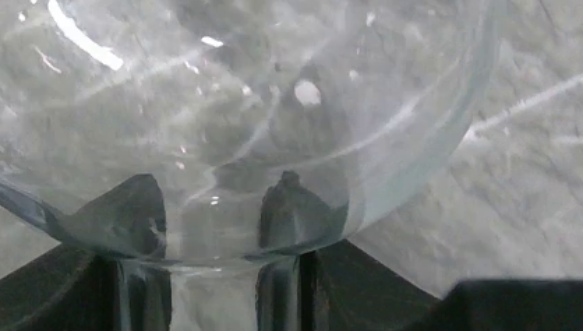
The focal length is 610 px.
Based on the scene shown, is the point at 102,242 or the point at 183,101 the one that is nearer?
the point at 102,242

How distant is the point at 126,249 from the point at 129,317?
0.014 metres

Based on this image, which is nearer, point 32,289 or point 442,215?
point 32,289

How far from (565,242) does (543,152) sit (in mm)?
28

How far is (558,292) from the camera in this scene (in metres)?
0.036

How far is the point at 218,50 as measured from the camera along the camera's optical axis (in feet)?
0.514

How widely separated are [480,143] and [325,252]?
84 mm

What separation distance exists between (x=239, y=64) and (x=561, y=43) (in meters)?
0.083

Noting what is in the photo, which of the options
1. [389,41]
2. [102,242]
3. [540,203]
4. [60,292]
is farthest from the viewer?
[540,203]

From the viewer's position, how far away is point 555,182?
0.566ft

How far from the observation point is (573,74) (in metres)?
0.162

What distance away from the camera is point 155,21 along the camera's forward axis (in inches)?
6.10

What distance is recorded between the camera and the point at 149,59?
0.518ft

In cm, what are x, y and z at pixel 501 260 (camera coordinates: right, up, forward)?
(6.0, -2.7, 18.1)

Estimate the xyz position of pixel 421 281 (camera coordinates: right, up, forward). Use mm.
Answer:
(38, -34, 185)

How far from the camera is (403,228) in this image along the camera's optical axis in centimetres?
17.9

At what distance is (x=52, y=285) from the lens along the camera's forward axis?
85 millimetres
